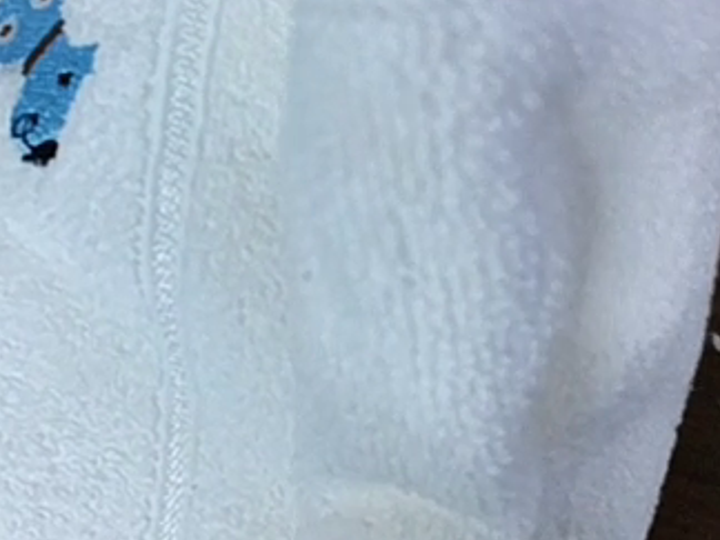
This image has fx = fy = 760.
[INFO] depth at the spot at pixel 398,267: 8 cm.
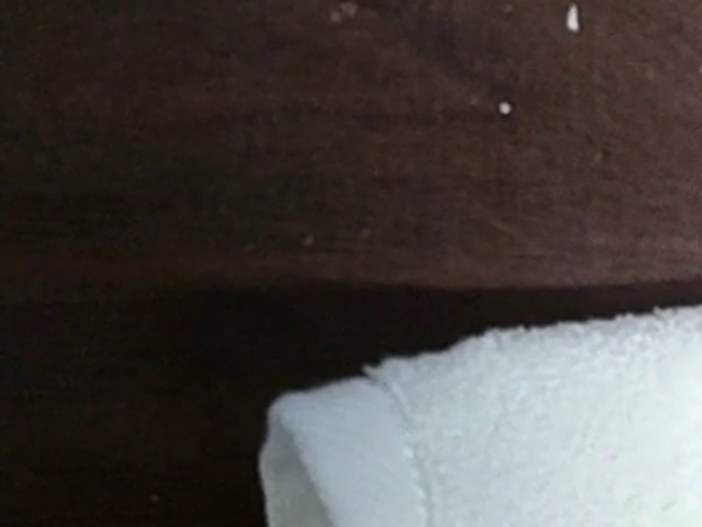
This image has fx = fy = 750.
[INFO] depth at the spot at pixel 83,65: 10 cm.
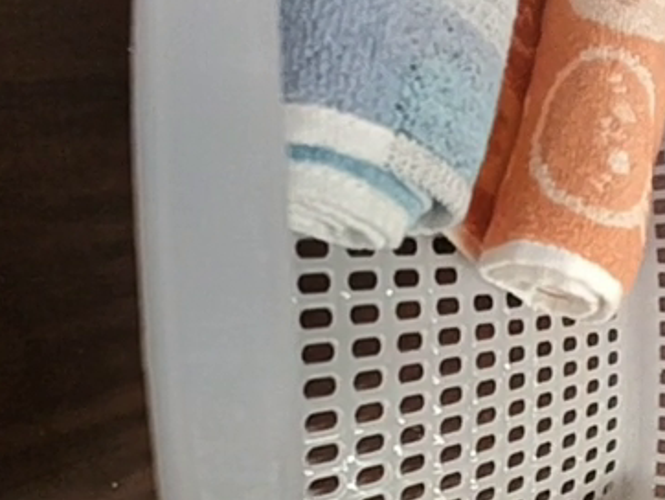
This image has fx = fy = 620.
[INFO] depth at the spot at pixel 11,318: 13 cm.
